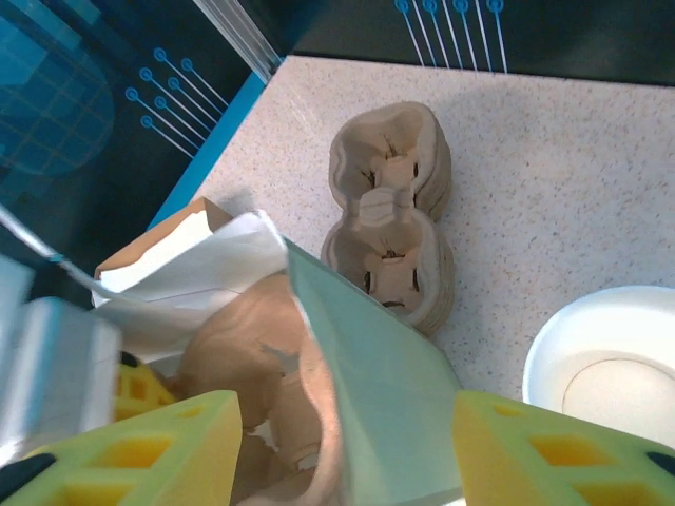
Range to pixel (x=98, y=181)?
A) 60.8 centimetres B) 38.9 centimetres
=> A
For this image, is the camera closer to pixel (x=604, y=485) or not, when compared with pixel (x=584, y=206)?
A) No B) Yes
=> B
What's the depth of pixel (x=656, y=320) in this frame?
A) 17.3 centimetres B) 3.7 centimetres C) 37.3 centimetres D) 8.1 centimetres
=> A
What's the camera's distance to pixel (x=576, y=70)?
A) 41.0 centimetres B) 85.0 centimetres
=> A
